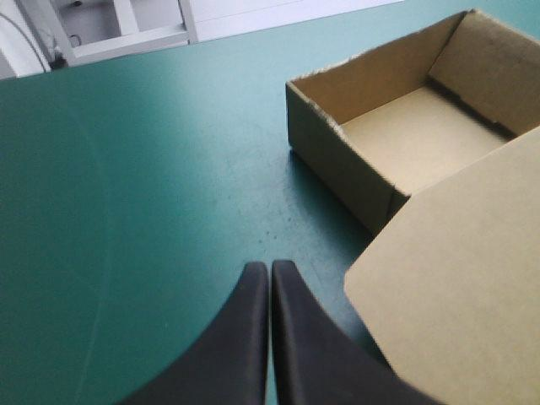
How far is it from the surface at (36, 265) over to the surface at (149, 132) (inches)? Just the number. 8.8
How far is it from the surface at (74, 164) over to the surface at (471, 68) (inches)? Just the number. 20.7
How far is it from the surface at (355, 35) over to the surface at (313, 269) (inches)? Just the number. 18.6
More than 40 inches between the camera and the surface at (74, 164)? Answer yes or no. No.
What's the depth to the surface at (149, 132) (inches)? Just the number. 22.8
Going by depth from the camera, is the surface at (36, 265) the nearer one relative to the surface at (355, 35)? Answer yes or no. Yes.
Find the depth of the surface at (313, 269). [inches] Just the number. 16.7
